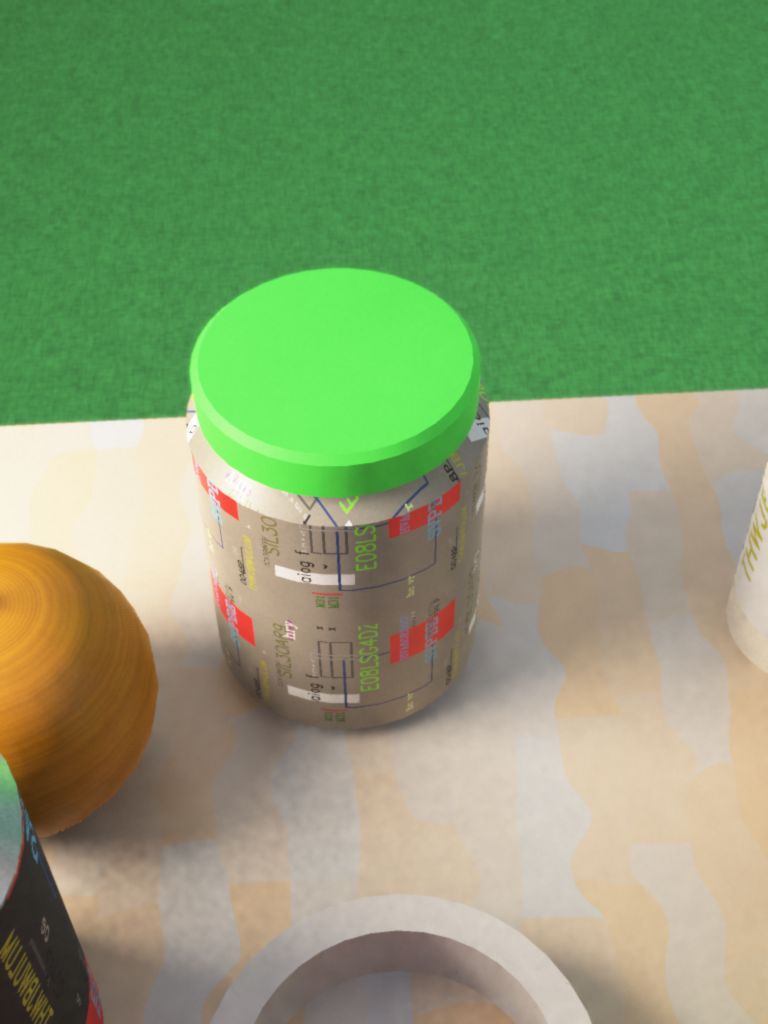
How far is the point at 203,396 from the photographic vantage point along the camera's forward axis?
0.34 meters

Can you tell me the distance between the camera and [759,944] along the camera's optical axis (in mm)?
369

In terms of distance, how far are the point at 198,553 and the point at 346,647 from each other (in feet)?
0.33

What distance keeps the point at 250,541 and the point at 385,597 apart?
0.04 m

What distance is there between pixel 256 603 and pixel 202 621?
0.07 m

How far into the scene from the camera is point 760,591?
40.9cm

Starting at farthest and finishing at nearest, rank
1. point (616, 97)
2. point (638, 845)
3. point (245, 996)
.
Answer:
point (616, 97) > point (638, 845) > point (245, 996)

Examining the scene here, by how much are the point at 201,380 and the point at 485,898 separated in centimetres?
15.9

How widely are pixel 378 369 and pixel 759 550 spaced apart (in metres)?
0.13

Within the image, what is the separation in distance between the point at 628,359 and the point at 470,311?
0.23 metres

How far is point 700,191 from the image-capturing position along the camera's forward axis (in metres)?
2.09

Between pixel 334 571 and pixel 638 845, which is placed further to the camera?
pixel 638 845

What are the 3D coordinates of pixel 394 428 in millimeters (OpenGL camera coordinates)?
(3, 20, -334)

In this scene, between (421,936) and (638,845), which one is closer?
(421,936)

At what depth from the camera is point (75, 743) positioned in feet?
1.15

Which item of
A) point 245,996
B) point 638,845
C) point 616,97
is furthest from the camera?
point 616,97

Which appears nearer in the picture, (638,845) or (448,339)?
(448,339)

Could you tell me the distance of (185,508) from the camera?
474 mm

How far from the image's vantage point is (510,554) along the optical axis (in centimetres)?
45.9

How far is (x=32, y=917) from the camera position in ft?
0.93

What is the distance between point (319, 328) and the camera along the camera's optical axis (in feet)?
1.18

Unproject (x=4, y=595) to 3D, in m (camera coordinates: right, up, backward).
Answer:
(-0.096, -0.021, -0.354)

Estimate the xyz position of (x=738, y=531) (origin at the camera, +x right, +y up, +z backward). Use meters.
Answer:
(0.118, -0.007, -0.465)
